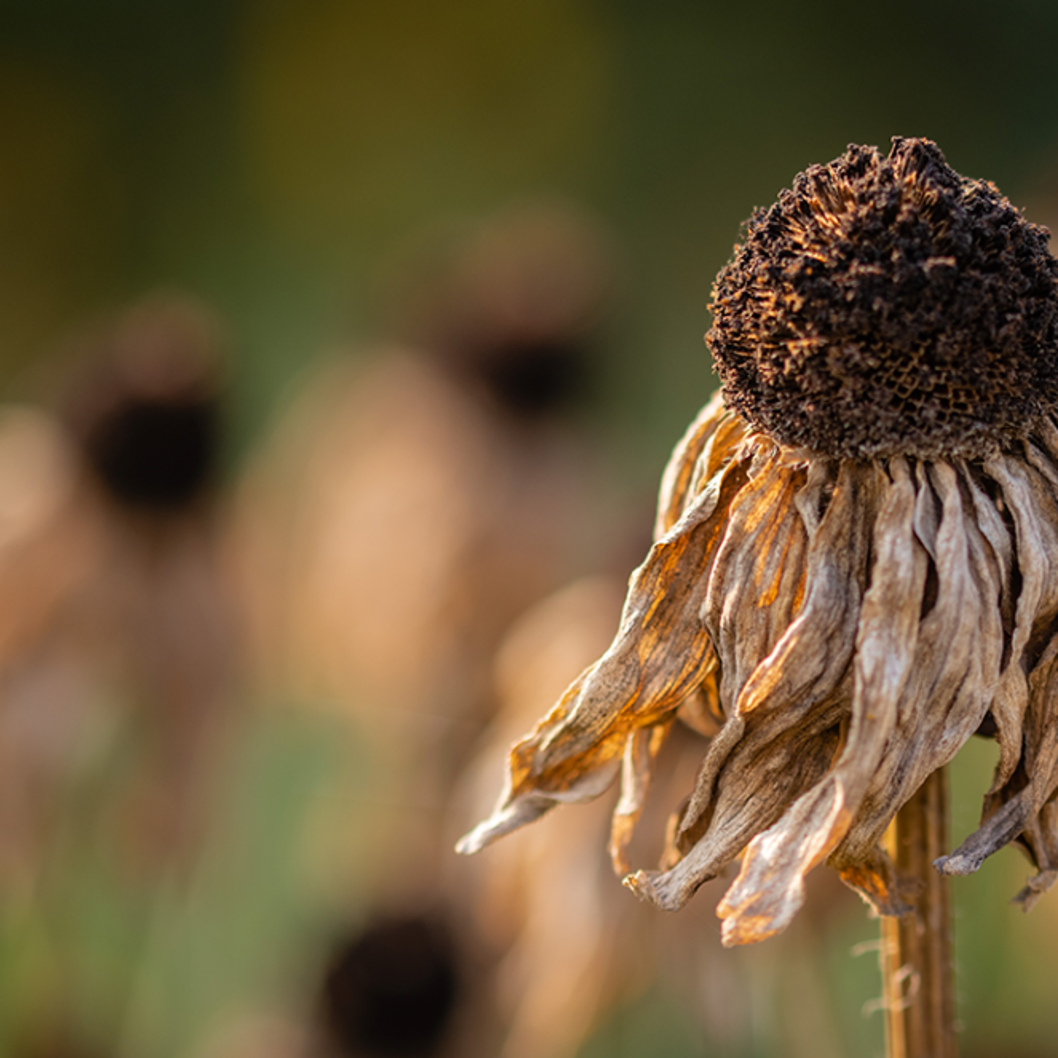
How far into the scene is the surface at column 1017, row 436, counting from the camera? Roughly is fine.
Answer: around 4 inches
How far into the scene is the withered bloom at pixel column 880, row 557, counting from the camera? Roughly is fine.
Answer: around 4 inches
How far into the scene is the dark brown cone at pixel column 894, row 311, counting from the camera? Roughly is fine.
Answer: around 4 inches
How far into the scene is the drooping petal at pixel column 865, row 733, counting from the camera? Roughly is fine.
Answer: around 4 inches
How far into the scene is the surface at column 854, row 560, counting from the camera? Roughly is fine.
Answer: around 4 inches
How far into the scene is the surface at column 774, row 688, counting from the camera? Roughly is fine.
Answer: around 4 inches
